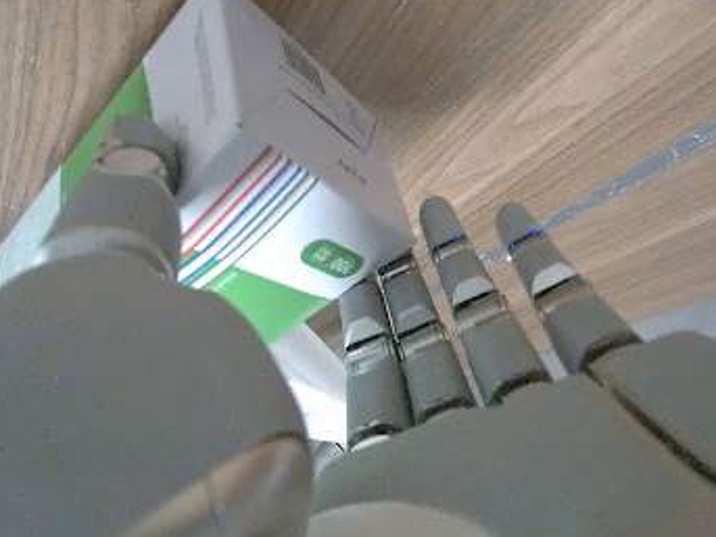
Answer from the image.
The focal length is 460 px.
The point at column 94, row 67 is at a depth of 226 mm.
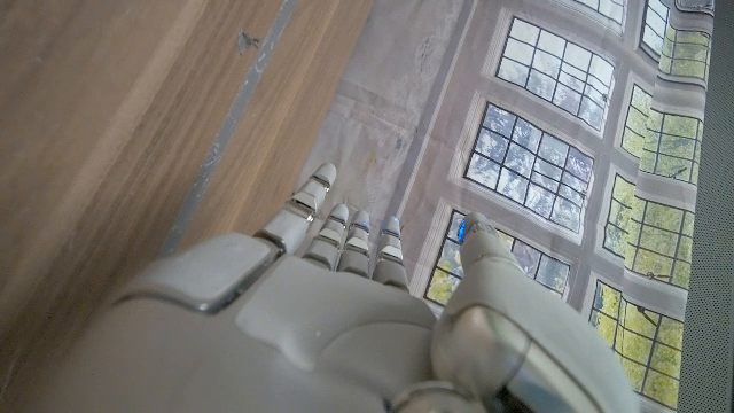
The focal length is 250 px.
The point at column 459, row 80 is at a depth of 537 mm.
